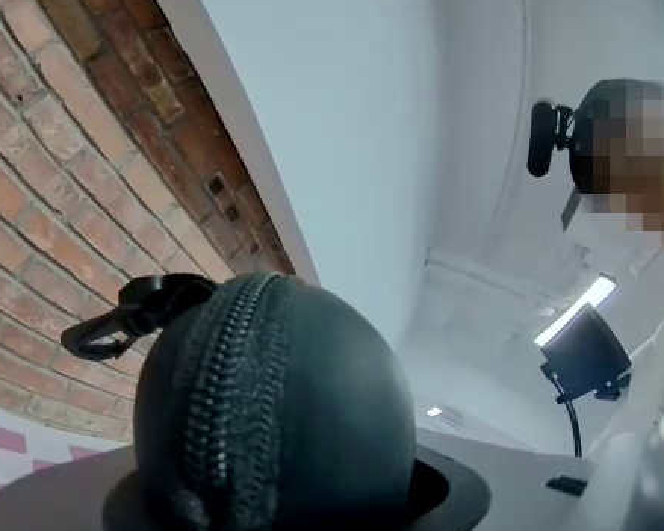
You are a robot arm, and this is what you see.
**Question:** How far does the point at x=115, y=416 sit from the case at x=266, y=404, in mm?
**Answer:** About 608 mm, straight-line.

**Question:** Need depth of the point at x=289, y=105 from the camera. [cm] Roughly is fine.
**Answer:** It's 39 cm away.

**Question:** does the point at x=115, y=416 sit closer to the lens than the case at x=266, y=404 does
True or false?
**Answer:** False.

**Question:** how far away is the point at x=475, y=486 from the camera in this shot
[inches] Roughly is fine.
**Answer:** Its depth is about 2 in.

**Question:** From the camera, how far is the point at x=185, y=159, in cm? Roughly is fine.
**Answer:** That's 38 cm.

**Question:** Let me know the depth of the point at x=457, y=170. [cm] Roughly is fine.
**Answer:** That's 167 cm.

